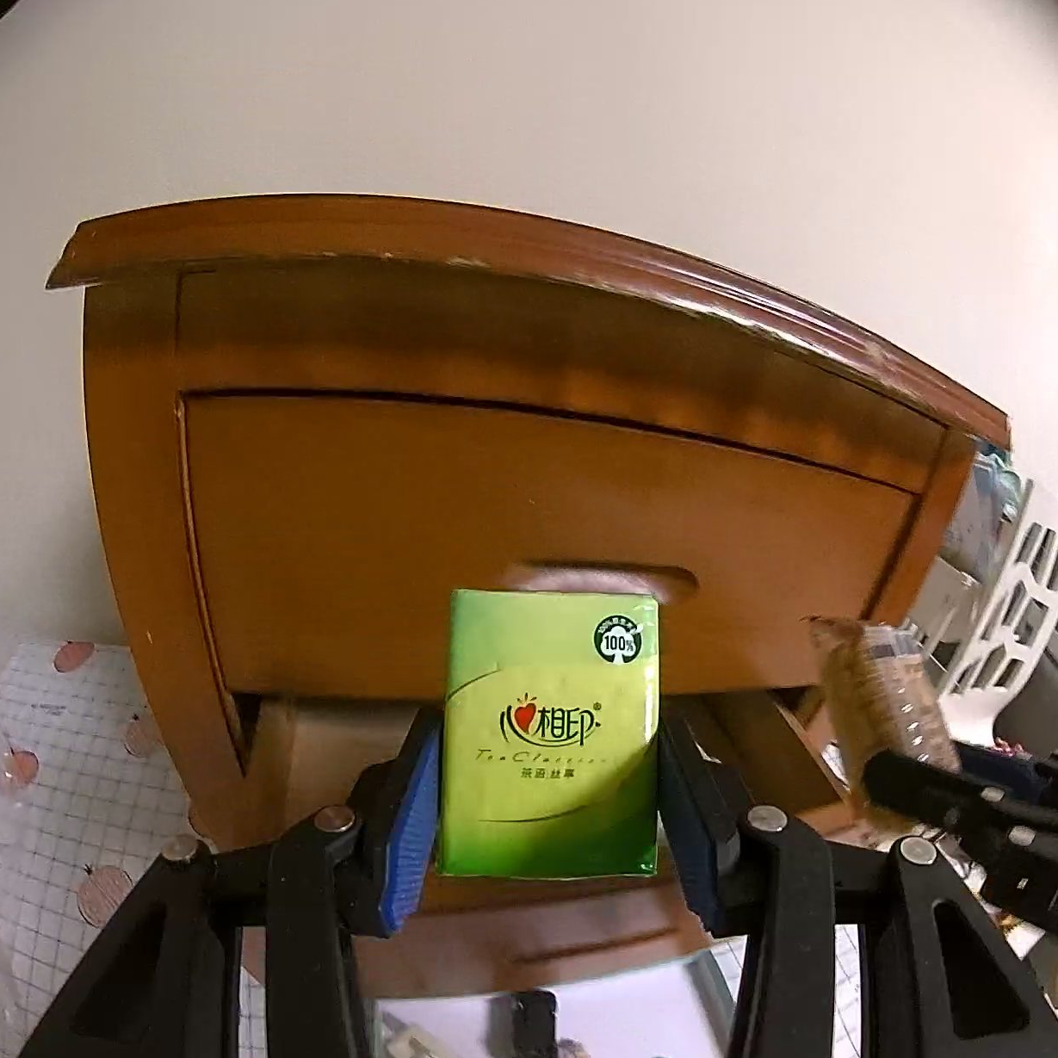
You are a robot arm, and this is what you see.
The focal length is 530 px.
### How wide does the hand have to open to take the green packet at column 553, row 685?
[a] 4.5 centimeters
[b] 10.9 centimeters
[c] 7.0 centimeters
a

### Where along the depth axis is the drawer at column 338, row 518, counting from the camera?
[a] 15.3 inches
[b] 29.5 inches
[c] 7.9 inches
c

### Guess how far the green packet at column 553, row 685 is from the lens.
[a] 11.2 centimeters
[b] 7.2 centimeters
a

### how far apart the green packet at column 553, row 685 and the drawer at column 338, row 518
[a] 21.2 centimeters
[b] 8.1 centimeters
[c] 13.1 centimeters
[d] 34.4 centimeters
c

